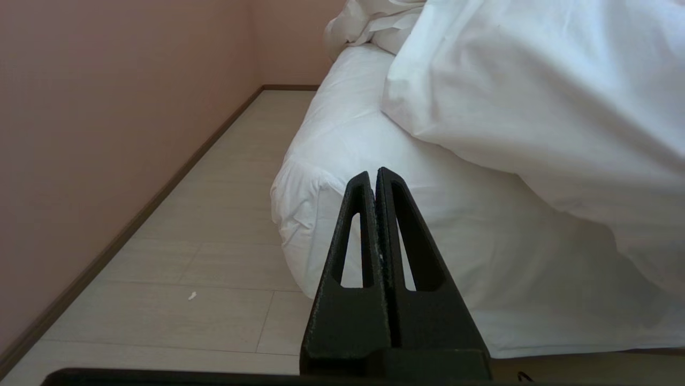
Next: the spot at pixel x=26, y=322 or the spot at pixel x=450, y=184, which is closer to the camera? The nearer one is the spot at pixel x=450, y=184.
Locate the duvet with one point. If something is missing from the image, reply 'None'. x=534, y=96
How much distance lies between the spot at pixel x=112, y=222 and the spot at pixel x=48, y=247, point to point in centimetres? ~23.5 centimetres
